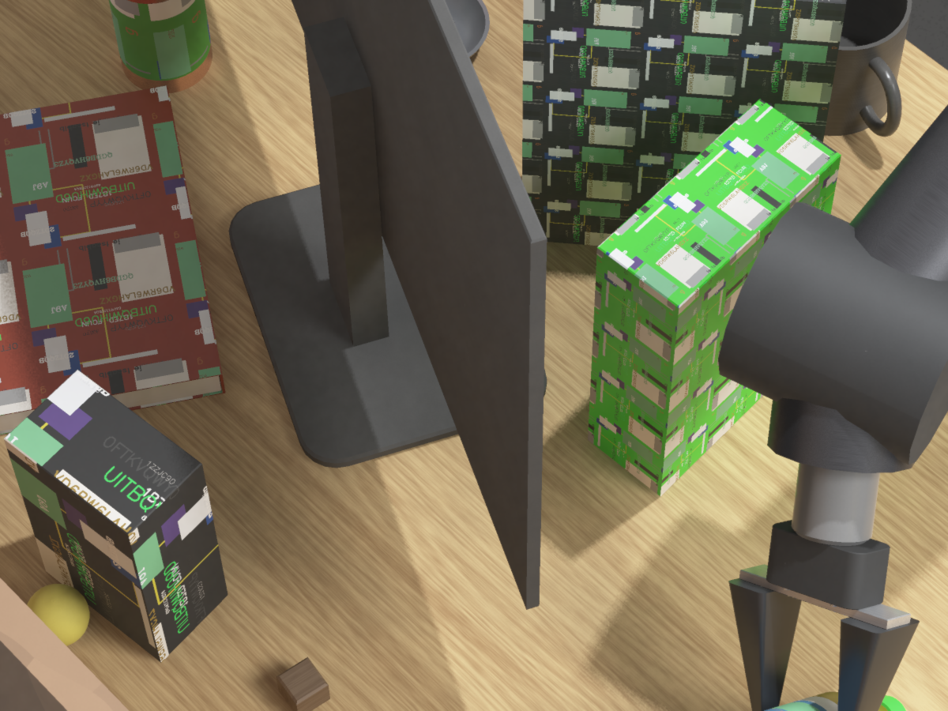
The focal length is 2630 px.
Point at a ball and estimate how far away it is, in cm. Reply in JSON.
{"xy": [62, 611], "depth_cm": 162.4}
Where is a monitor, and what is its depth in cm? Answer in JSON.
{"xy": [445, 249], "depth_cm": 144.9}
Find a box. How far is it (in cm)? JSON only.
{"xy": [119, 514], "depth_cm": 151.1}
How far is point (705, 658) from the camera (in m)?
1.643
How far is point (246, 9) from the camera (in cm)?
192.8
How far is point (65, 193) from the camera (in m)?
1.811
